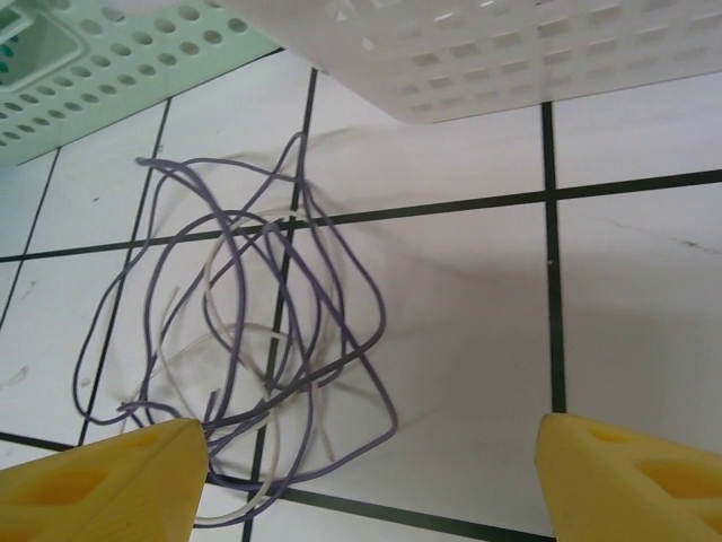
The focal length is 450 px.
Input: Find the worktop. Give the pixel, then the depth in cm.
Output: (475, 326), 14 cm
